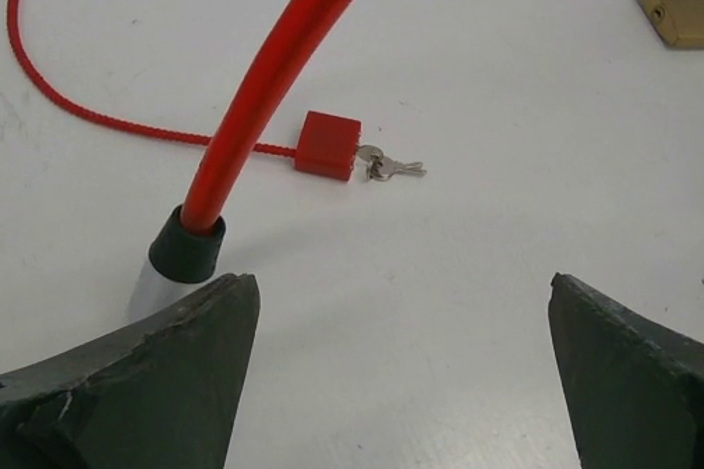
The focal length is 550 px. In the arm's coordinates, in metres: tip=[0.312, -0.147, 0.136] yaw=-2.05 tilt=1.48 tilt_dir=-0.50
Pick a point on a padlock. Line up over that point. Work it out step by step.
Padlock: pixel (683, 14)
Going straight down, the gripper lands at: (354, 405)
Offset right in the image ≈ 0.240 m
Offset up in the image ≈ 0.308 m
Image right, in the arm's axes = (cos(yaw), sin(yaw)) = (cos(-2.05), sin(-2.05)) = (-0.461, -0.887)
Image up, in the arm's axes = (-sin(yaw), cos(yaw)) = (0.887, -0.461)
Move = offset right * image right + offset up * image up = 0.240 * (-0.461, -0.887) + 0.308 * (0.887, -0.461) = (0.163, -0.355) m
Goal = tip + move = (0.312, -0.147) + (0.163, -0.355) = (0.475, -0.502) m
Length of the move = sqrt(0.163^2 + (-0.355)^2) = 0.391 m
Lined up before the move (within 0.02 m)? 0.391 >= 0.02, so no
